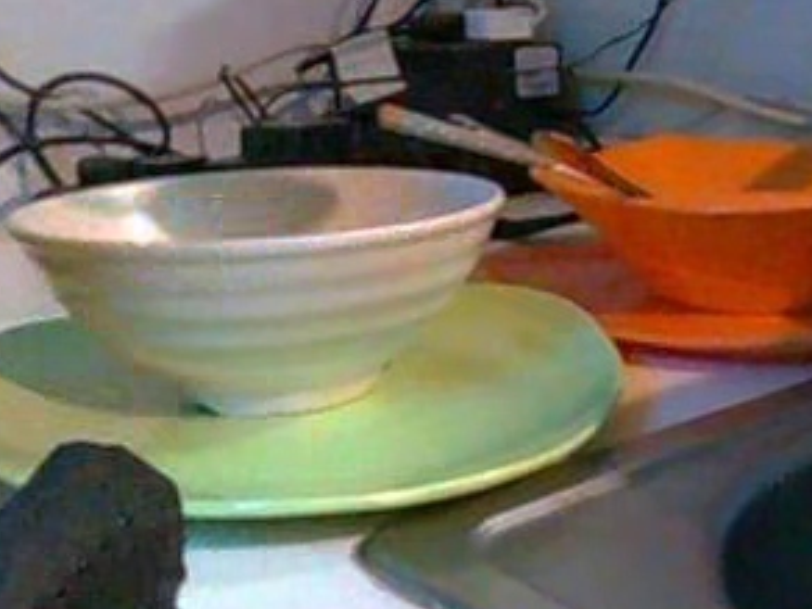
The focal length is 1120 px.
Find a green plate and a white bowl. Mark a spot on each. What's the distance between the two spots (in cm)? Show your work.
Green plate: at (504, 385), depth ~ 36.1 cm
White bowl: at (271, 287), depth ~ 30.3 cm
Gap in the image plane ~ 6.9 cm
Depth gap = 36.1 - 30.3 = 5.8 cm
Distance = sqrt(gap in the image plane**2 + depth gap**2) = sqrt(6.9**2 + 5.8**2) = 9.0 cm
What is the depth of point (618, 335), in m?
0.42
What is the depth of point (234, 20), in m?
0.87
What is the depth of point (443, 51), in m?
0.78
